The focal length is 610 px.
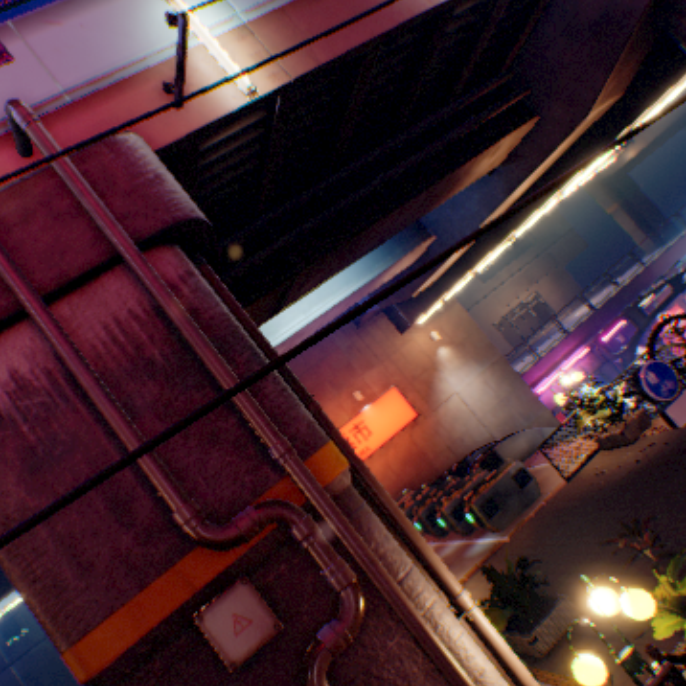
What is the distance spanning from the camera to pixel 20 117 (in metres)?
6.25

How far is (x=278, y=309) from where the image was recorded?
13.2 m

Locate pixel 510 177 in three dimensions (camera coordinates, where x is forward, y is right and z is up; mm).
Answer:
(16307, 4135, 4145)

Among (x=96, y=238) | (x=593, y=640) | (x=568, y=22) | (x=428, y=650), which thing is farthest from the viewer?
(x=568, y=22)

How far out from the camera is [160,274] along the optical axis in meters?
6.41

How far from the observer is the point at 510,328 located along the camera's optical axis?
62.3 metres

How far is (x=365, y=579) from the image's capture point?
19.8 ft

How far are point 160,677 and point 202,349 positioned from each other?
3028 millimetres

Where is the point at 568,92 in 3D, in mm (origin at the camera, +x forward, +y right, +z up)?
(13996, 4705, 5293)

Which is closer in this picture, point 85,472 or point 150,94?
point 85,472

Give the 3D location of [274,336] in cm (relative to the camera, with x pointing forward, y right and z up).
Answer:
(1698, -195, 16)

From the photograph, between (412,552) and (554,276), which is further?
(554,276)

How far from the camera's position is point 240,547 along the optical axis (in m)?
5.71

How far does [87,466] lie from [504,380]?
24.2m

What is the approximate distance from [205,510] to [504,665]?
3.66 metres

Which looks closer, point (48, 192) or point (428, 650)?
point (428, 650)

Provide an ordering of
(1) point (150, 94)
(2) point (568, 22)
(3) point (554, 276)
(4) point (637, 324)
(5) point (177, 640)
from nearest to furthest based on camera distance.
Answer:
1. (5) point (177, 640)
2. (1) point (150, 94)
3. (2) point (568, 22)
4. (4) point (637, 324)
5. (3) point (554, 276)

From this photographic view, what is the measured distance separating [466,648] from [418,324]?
2120 centimetres

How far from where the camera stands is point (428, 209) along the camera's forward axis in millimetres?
15356

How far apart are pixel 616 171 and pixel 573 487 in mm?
41930

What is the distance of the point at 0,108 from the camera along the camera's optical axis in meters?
7.28

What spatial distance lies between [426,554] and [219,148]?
6.65 m

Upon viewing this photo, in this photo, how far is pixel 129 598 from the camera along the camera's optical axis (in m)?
5.26
